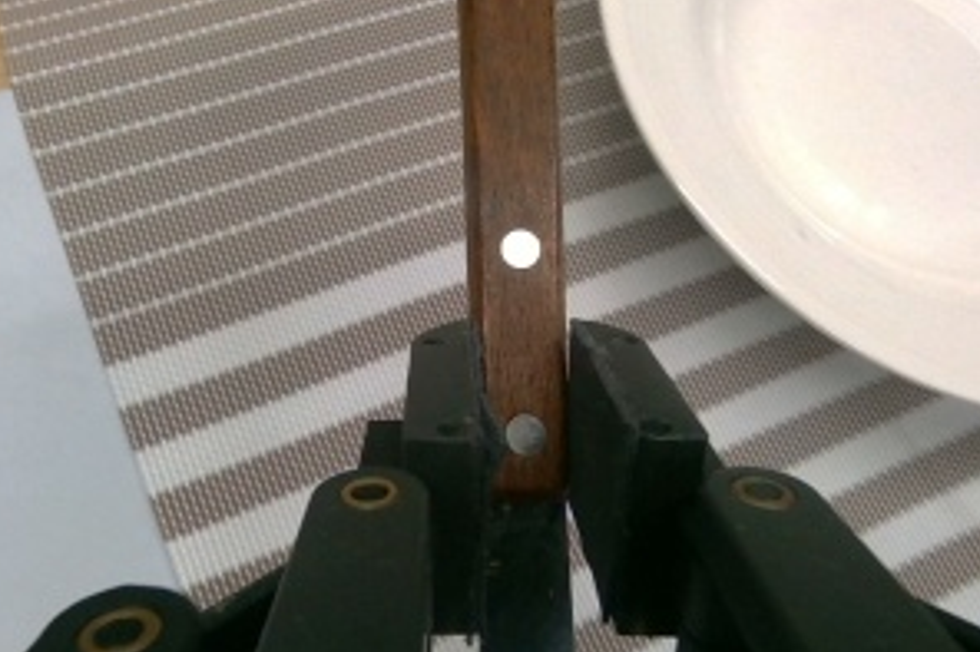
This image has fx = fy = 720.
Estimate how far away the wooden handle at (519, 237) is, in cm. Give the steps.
Real span ≈ 1.2 cm
Opposite edges: (469, 239), (562, 236)
Span in pixels = √((562 - 469)² + (239 - 236)²) = 93 px
Distance = focal length · real span / span in pixels = 720 · 1.2 / 93 = 9.3 cm
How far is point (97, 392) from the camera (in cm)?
17.3
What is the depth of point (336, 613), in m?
0.055
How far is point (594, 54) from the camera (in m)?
0.219
